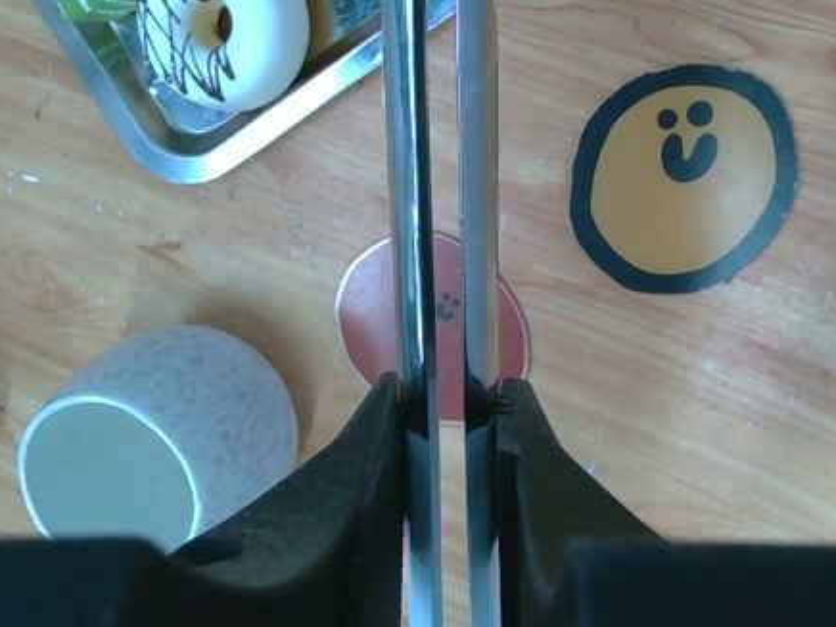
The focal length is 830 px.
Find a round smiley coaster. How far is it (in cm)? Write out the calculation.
Pixel: (685, 152)
Edges: (683, 66), (683, 292)
Span in pixels = 292 - 66 = 226 px
Physical span ~ 8.7 cm
Distance from the camera = focal length * physical span / span in pixels = 830 * 8.7 / 226 = 32.0 cm
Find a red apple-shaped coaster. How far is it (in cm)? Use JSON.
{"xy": [363, 305], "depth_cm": 36.1}
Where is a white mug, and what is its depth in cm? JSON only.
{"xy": [160, 440], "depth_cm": 29.7}
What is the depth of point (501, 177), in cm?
33.3
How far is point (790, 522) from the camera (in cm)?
34.0
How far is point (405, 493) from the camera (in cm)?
10.8
